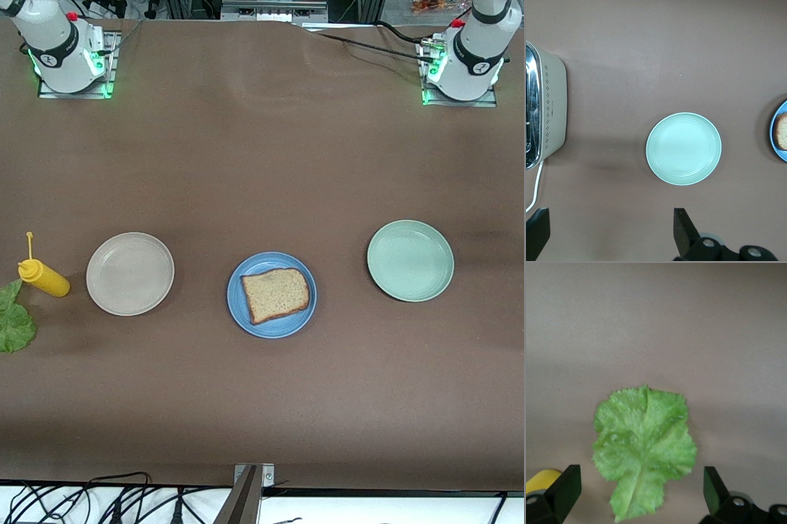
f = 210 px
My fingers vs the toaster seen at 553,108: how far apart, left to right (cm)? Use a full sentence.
In the left-right direction, the toaster seen at 553,108 is displaced from the claw by 14.4 centimeters to the left.
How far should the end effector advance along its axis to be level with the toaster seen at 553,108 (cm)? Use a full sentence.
Along where the gripper points, the separation between its tips and the toaster seen at 553,108 is 29.6 centimeters.
